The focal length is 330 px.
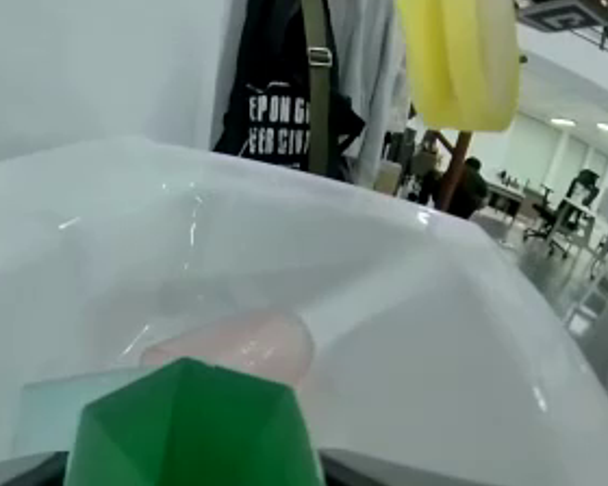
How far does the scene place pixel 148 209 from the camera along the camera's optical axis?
0.209 metres

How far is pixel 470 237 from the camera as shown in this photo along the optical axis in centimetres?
29.8

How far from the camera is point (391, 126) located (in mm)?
1222

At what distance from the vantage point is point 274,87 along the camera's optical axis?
48.9 centimetres

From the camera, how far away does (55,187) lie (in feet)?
0.571

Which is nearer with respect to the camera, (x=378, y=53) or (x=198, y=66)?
(x=198, y=66)

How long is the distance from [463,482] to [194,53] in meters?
0.540

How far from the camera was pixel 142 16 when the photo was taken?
322 mm

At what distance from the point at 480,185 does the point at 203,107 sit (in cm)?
344.1

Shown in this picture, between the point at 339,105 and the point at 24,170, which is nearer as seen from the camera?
the point at 24,170

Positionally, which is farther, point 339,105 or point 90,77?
point 339,105

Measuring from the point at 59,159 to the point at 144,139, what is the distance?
13.8 cm

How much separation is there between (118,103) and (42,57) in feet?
0.374

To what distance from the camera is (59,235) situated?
0.484 ft

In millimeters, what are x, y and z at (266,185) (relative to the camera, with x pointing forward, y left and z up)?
(287, 32, 50)

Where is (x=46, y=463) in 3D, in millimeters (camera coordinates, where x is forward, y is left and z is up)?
(60, 69, -64)

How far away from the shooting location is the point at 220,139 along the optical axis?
553mm
